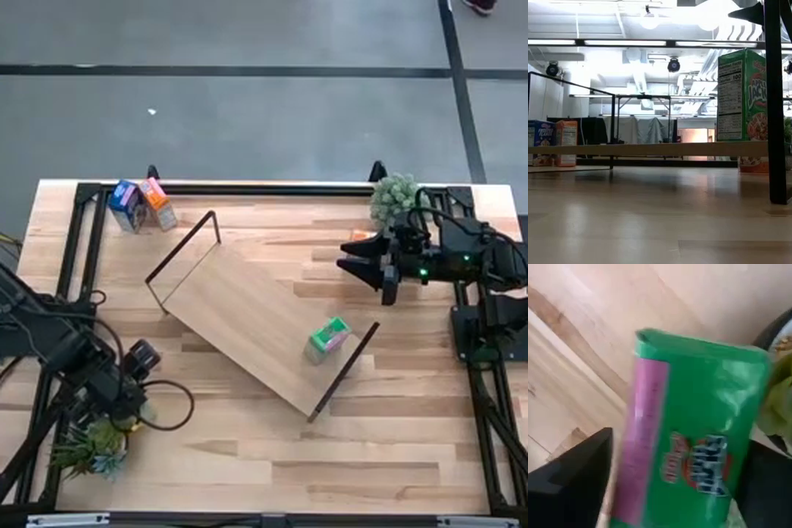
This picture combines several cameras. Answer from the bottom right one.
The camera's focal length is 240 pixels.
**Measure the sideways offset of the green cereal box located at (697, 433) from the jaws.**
Right 0.6 cm

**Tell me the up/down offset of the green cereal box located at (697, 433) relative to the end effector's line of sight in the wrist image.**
Up 1.8 cm

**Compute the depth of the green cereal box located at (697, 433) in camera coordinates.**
7.7 cm

